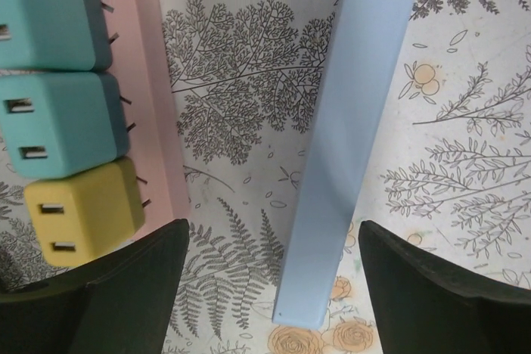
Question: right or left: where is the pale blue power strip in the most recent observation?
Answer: Right.

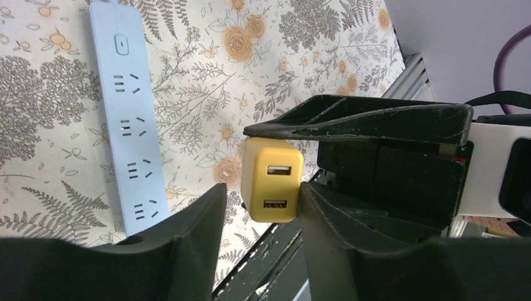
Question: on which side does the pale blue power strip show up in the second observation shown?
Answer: Left.

